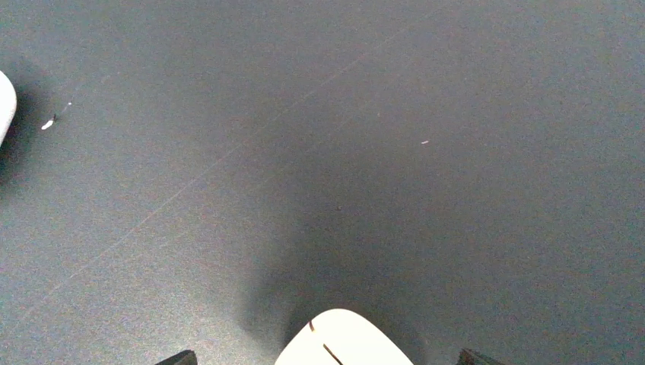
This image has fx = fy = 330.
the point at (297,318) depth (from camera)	0.13 m
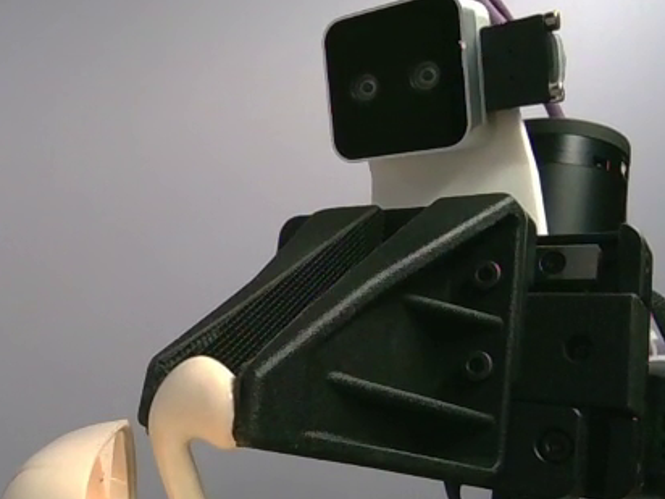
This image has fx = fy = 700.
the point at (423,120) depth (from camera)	0.20 m
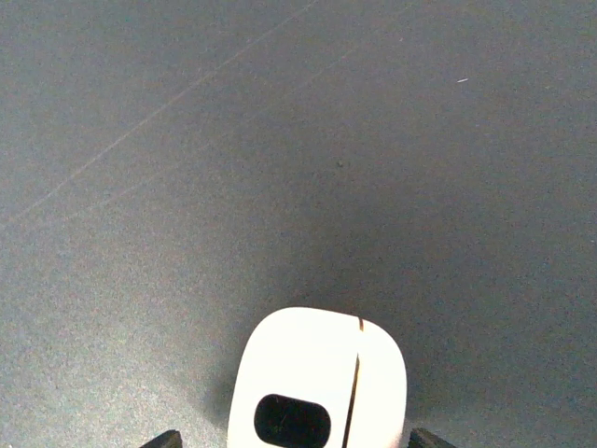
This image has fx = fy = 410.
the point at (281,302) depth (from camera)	0.12 m
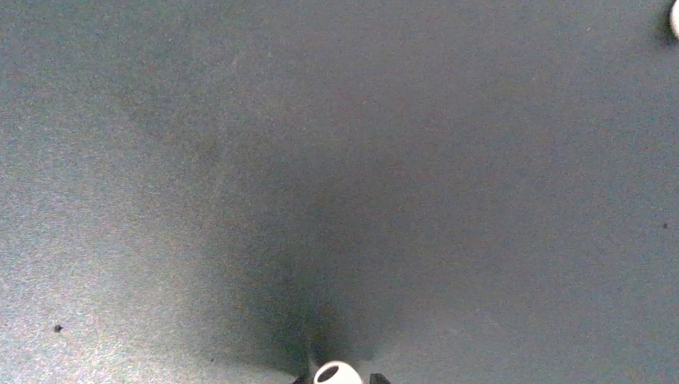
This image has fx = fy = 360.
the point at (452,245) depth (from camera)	0.13 m
